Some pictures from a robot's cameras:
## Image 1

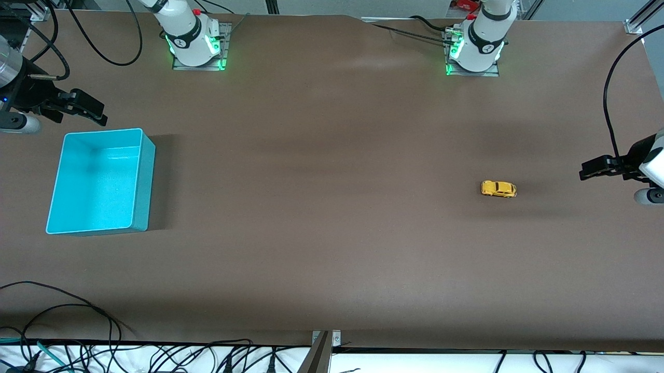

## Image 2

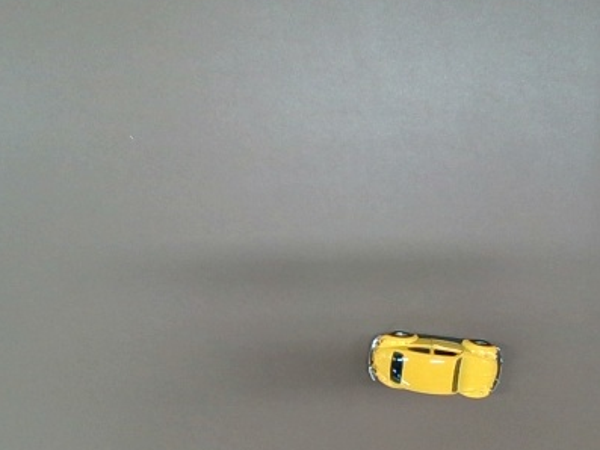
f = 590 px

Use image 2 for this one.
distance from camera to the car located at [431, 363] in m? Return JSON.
{"estimate_m": 0.457}

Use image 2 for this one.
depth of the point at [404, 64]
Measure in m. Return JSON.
{"estimate_m": 0.472}

